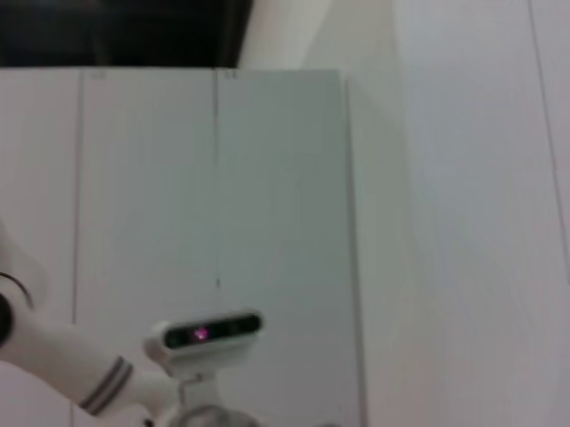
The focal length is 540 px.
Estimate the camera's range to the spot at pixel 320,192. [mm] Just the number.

1408

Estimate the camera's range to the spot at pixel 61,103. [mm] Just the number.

1354

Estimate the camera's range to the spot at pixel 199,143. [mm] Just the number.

1387

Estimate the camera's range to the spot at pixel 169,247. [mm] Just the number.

1341

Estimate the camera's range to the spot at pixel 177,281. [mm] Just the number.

1334

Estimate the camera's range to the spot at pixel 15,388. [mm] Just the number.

1259

